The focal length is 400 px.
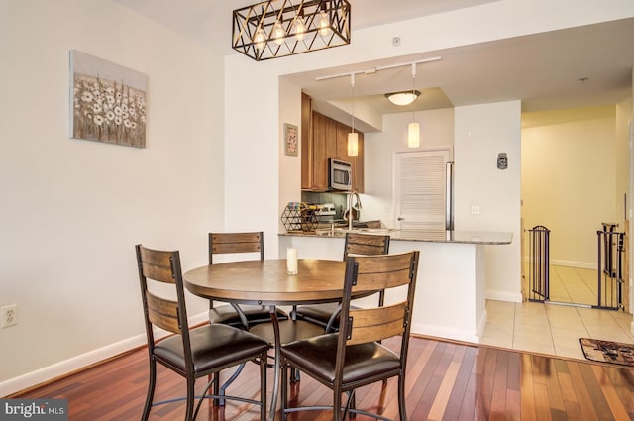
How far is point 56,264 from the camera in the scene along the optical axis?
2.46 meters

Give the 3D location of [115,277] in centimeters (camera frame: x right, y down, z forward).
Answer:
(-142, 47, 283)

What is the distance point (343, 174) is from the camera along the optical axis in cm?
537

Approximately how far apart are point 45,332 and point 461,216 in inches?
168

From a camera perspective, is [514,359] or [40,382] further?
[514,359]

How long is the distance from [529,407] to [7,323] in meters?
2.86

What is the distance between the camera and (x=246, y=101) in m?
3.74

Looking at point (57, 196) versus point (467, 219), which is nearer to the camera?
point (57, 196)

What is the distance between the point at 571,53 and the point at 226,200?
3.11m

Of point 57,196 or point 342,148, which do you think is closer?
point 57,196

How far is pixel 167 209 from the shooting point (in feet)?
10.6

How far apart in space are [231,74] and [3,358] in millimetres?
2786

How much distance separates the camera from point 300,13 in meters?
2.05

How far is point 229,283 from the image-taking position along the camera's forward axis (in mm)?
1787

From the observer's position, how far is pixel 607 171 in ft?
21.3

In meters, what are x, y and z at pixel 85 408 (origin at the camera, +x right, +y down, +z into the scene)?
(-1.19, 1.02, 2.07)

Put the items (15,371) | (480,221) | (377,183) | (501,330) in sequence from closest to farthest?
(15,371) < (501,330) < (480,221) < (377,183)

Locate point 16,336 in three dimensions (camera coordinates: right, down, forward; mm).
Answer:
(-1698, 710, 2270)

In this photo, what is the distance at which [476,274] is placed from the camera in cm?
310

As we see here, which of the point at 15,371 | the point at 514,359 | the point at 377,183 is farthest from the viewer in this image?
the point at 377,183

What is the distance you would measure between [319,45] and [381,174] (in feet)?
10.1

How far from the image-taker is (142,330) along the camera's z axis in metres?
3.04

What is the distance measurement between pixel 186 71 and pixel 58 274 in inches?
74.5
